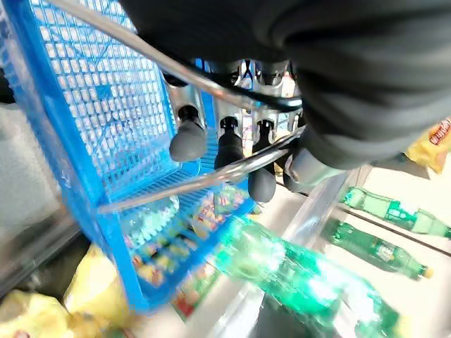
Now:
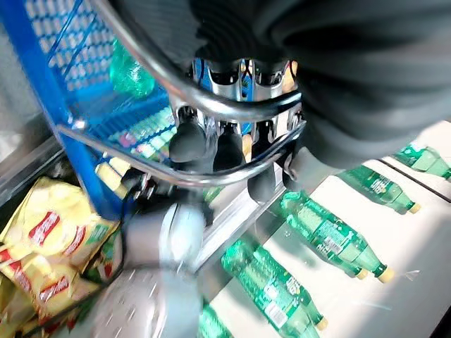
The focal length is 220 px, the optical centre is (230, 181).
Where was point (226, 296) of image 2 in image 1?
out of view
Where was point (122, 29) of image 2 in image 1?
moved
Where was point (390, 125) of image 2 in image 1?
on the gripper
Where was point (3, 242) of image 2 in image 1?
out of view
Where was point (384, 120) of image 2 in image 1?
on the gripper
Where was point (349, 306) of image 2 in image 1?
out of view
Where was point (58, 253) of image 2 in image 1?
out of view
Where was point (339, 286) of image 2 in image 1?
out of view
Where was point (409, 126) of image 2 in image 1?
on the gripper
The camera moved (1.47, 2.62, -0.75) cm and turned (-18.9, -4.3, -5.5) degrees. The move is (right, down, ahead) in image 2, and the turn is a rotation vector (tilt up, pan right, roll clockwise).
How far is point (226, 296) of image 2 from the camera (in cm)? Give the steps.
In image 1: out of view, so can't triangulate
Depth ≈ 50.2 cm
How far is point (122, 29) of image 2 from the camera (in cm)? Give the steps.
In image 1: it moved, so can't triangulate
Depth ≈ 5.9 cm
